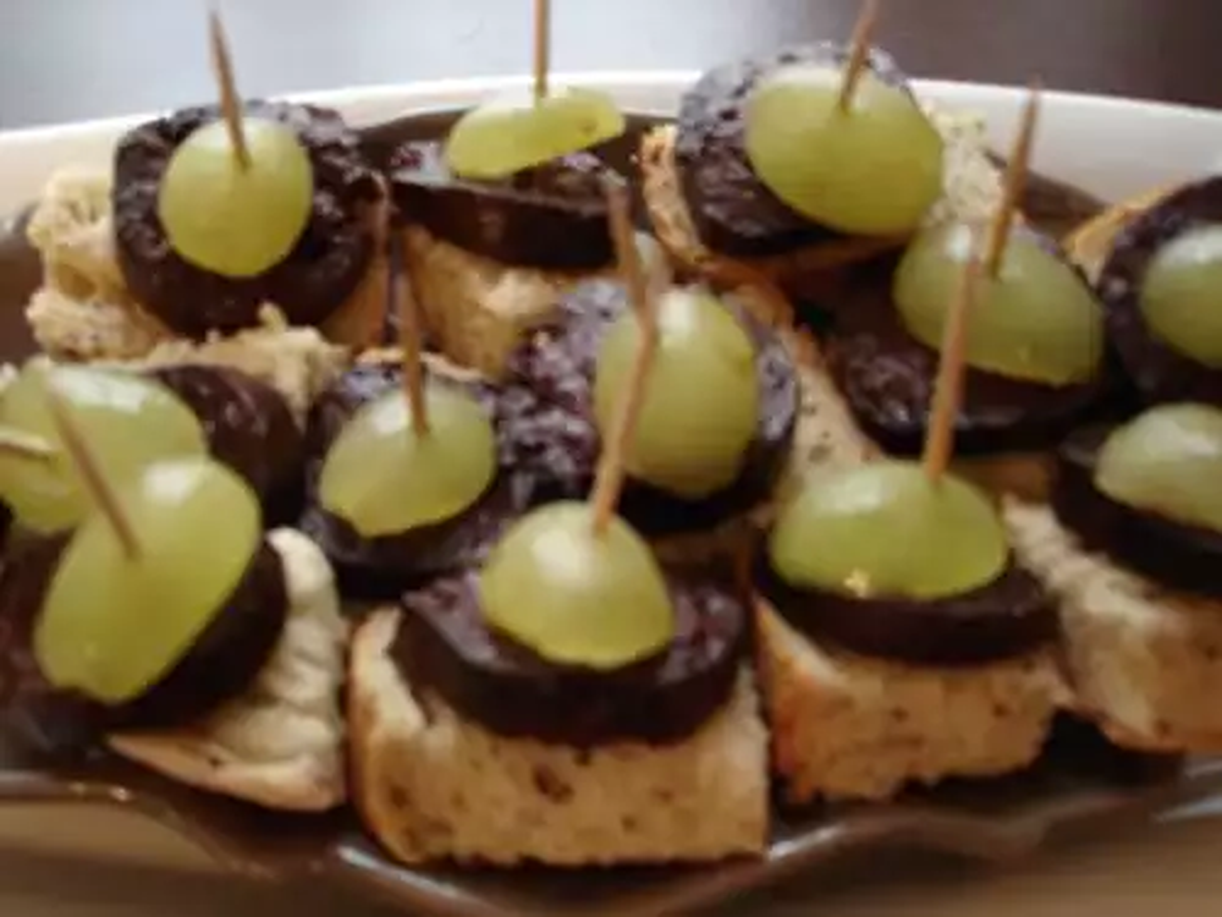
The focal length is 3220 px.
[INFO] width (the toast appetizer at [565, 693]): 4.3 cm
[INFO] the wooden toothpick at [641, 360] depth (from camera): 32.1 cm
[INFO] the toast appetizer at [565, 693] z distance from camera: 32.5 cm
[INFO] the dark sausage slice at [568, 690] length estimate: 3.5 cm
